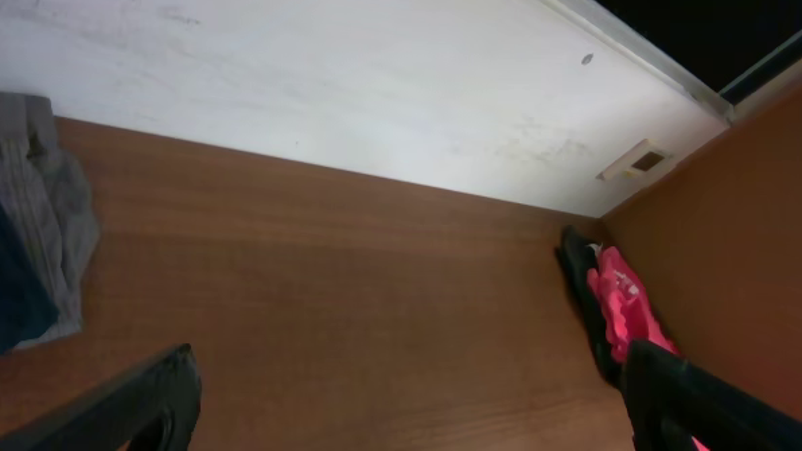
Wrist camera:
the navy cloth at x=18, y=308 lateral displacement from the gripper axis	Left by 0.295 m.
gripper approach distance the navy cloth at x=18, y=308	0.186 m.
